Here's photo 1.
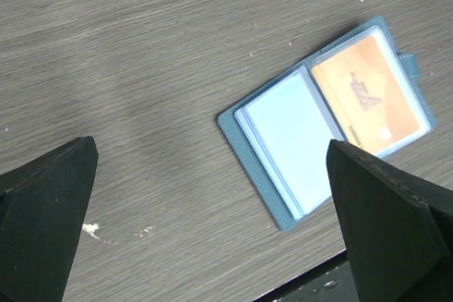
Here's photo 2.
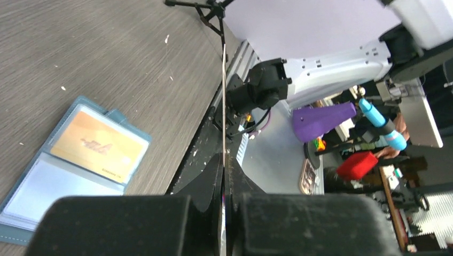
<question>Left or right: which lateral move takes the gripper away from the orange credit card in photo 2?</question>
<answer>right</answer>
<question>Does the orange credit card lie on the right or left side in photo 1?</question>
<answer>right</answer>
